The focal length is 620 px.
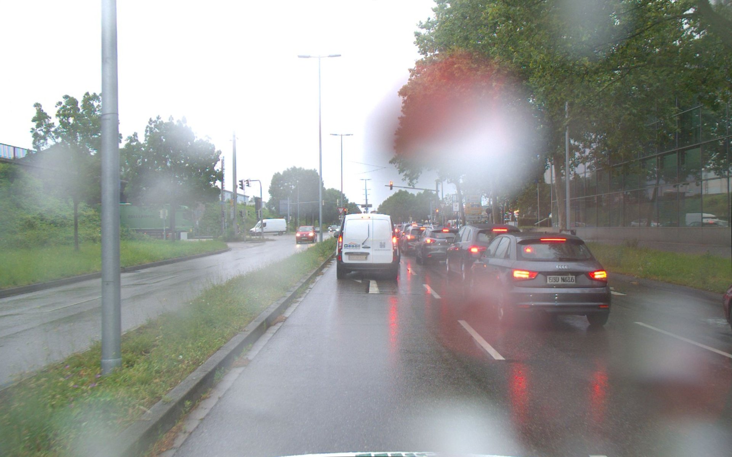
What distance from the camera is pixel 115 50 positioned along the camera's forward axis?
5.69 metres

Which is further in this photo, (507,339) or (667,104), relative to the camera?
(667,104)

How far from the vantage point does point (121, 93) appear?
5.72m

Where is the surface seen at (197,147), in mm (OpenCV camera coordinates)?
(-12287, -5178, 43411)

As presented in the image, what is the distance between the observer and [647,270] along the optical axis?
1743cm

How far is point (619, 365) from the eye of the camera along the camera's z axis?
8.72 meters

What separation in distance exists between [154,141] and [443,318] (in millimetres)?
37076

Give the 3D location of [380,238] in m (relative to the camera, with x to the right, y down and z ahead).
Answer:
(0.24, 0.35, 17.03)

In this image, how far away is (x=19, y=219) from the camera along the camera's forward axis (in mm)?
33612

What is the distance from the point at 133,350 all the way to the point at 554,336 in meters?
5.92

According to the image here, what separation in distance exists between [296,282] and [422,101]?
18510 millimetres

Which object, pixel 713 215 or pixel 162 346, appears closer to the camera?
pixel 162 346

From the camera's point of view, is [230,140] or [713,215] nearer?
[713,215]

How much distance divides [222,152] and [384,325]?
1227 inches

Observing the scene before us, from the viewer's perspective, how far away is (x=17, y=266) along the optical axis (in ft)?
67.8

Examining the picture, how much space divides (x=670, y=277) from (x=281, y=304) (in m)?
10.7

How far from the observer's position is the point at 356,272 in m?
17.0

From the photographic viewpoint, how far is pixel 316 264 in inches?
780

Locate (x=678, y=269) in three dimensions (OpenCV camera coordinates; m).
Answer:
(9.05, 1.26, 18.16)

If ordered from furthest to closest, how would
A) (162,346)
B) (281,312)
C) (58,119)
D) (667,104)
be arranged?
(58,119), (667,104), (281,312), (162,346)

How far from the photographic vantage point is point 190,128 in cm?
4496

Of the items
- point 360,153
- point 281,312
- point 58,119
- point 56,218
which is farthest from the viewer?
point 56,218

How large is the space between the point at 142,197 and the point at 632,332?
38120mm
